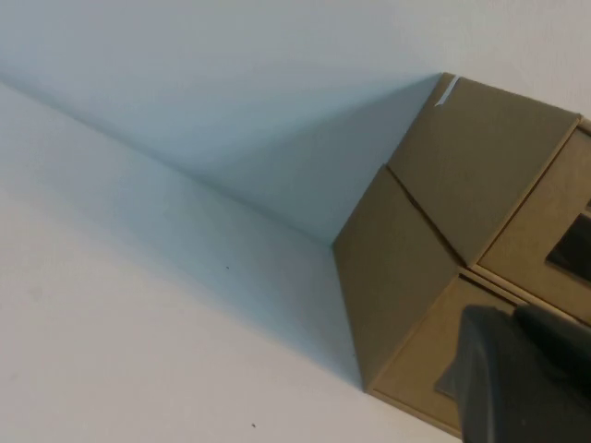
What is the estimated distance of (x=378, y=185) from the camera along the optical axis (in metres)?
0.755

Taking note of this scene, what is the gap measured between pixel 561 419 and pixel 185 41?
2.312 ft

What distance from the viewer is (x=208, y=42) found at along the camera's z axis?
27.92 inches

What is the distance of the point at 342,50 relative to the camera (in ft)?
2.345

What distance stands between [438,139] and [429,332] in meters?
0.257

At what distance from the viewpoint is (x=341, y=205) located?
803 millimetres

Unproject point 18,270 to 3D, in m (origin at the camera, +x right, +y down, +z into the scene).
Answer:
(-0.204, 0.032, 0.416)

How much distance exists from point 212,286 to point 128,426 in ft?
0.689

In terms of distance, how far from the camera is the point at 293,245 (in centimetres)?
73.8

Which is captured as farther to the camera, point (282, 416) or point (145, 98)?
point (145, 98)

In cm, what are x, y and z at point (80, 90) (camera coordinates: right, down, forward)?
(-28.2, -17.8, 73.8)

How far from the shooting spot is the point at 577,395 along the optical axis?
0.087 m

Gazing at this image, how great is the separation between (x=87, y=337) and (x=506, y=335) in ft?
1.122

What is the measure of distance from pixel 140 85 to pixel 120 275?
34.6cm

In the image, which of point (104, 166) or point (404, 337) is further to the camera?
point (104, 166)

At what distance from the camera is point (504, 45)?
71.6cm

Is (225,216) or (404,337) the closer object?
(404,337)

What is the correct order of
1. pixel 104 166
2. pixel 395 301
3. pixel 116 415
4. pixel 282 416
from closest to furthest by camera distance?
pixel 116 415 < pixel 282 416 < pixel 395 301 < pixel 104 166

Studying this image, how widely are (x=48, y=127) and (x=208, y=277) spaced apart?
31.6cm

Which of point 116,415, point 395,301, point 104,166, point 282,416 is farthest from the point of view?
point 104,166

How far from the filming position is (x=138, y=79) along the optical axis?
73.0 centimetres

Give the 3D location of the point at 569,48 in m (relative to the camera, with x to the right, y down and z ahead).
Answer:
(0.345, -0.227, 0.719)

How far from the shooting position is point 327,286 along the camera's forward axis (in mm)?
669
